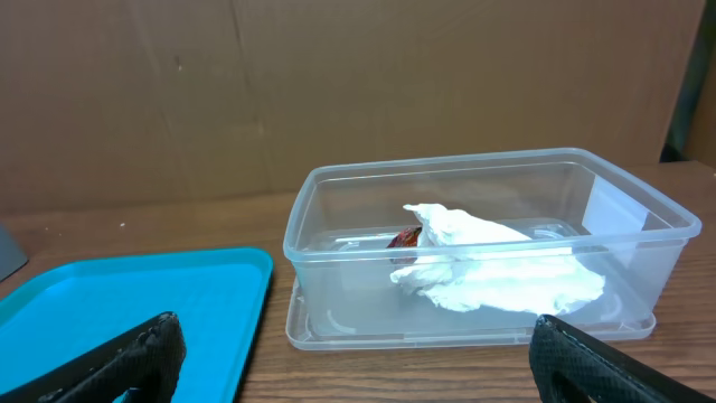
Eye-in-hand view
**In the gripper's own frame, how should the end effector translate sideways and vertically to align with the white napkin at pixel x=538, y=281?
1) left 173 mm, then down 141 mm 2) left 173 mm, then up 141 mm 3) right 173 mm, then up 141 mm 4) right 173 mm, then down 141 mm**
4

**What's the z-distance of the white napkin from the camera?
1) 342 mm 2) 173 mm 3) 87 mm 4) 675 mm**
1

